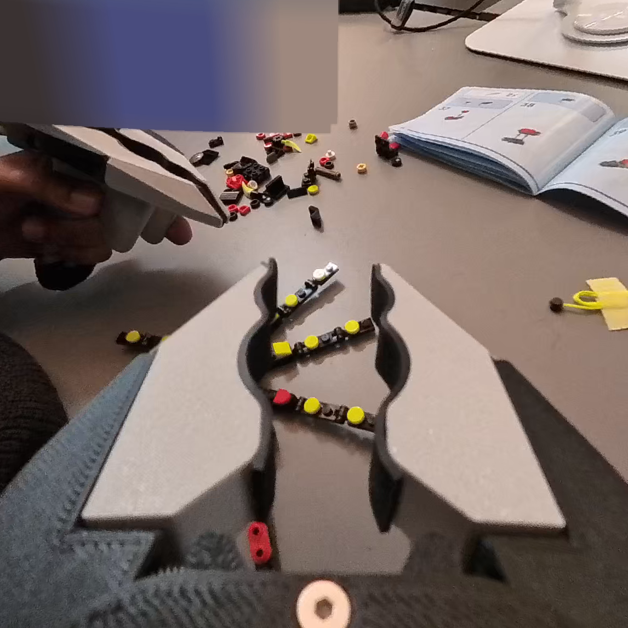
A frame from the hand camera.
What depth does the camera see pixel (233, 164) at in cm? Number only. 39.5
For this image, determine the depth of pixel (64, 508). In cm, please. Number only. 6.6
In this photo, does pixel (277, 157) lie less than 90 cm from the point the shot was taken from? yes
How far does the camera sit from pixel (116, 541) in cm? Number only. 6.2
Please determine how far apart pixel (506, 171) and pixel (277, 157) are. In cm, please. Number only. 19.2
